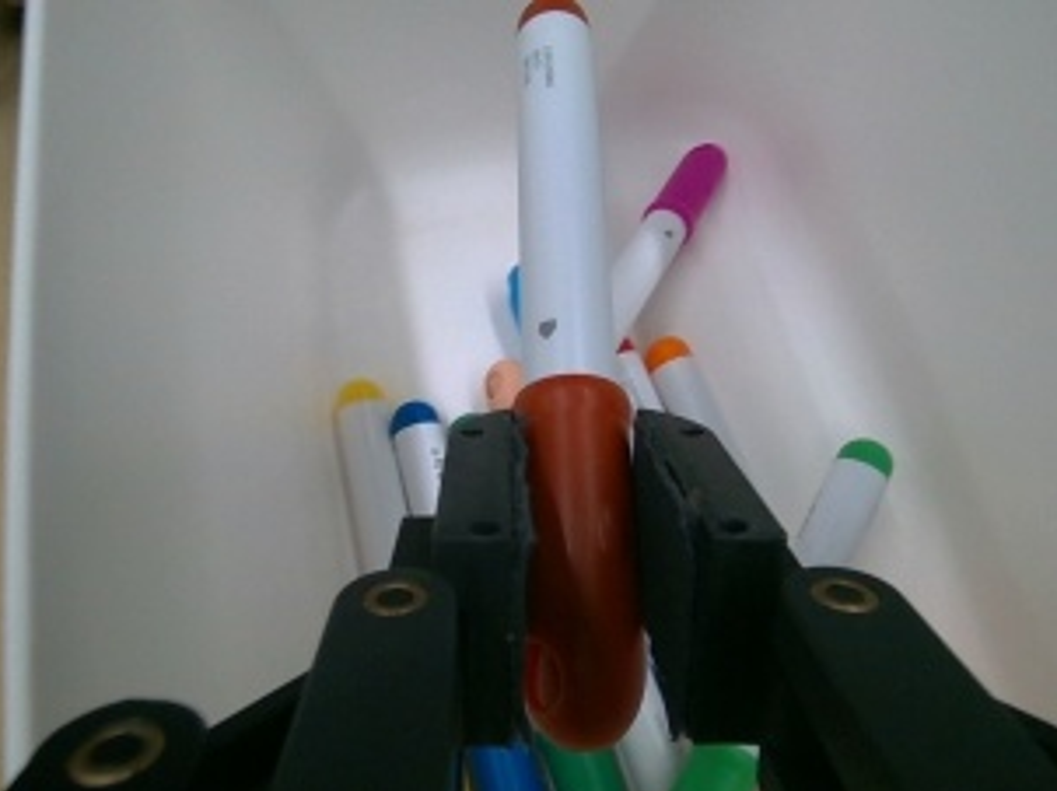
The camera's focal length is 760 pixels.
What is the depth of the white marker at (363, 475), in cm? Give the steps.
Real size ≈ 1.6 cm
Opposite edges: (343, 479), (398, 469)
Size in the image = √((398 - 343)² + (479 - 469)²) = 56 px
Depth = focal length · real size / size in the image = 760 · 1.6 / 56 = 21.7 cm
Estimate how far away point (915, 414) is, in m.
0.215
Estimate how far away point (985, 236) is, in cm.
17.7
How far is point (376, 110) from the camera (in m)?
0.243
